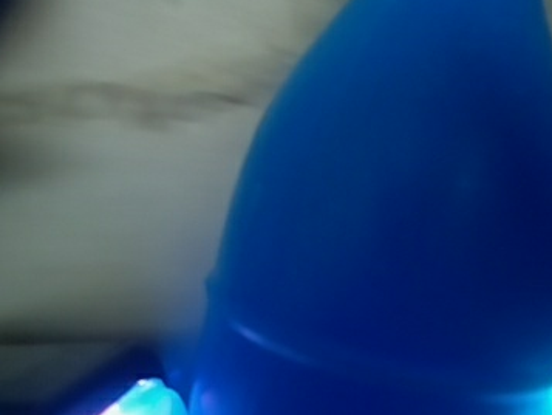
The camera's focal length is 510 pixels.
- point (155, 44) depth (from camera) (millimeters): 68
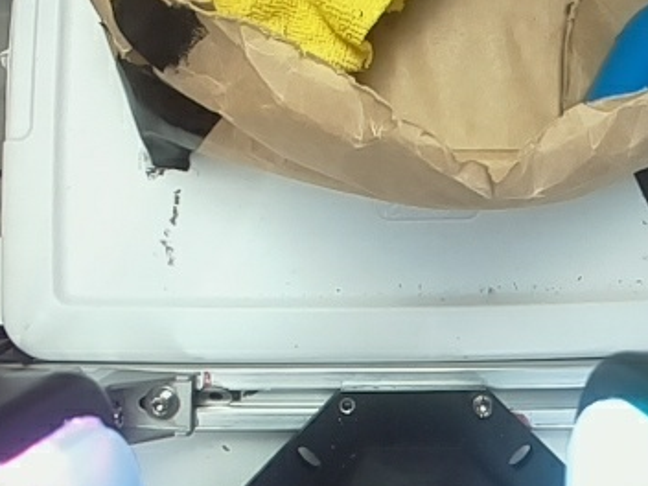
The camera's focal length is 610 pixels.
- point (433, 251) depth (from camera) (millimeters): 285
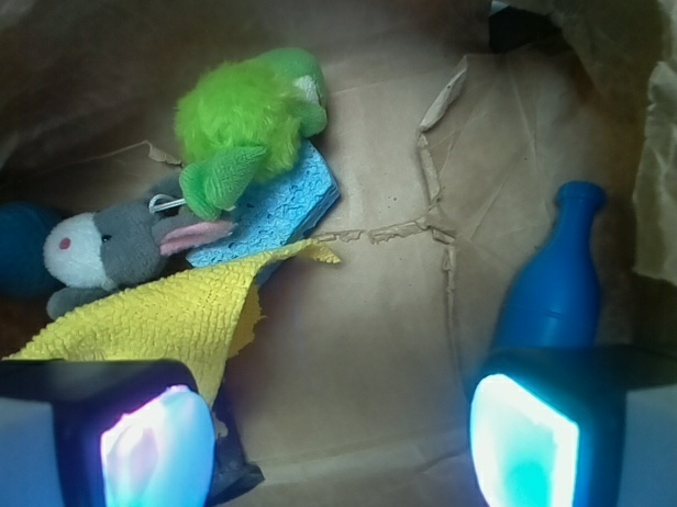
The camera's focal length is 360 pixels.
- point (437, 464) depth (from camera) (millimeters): 155
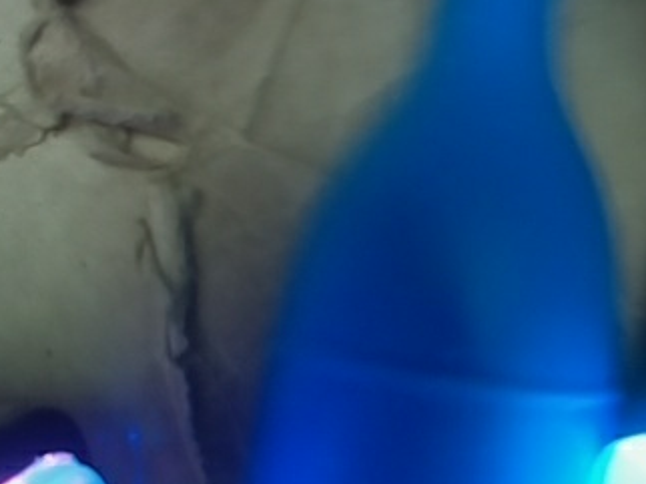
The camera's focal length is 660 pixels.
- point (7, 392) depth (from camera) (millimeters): 72
